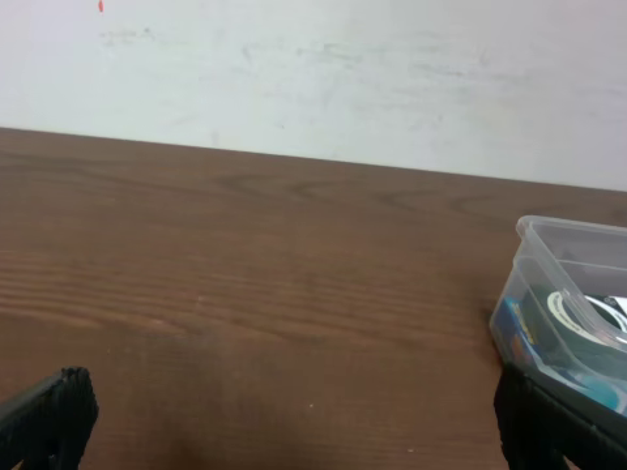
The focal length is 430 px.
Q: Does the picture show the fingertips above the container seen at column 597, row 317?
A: No
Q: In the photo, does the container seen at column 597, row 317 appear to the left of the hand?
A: No
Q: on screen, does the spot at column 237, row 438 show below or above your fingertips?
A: Below
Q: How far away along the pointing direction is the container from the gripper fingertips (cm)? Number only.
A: 12.3
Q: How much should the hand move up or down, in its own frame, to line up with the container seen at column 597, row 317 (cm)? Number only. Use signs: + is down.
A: 7.4
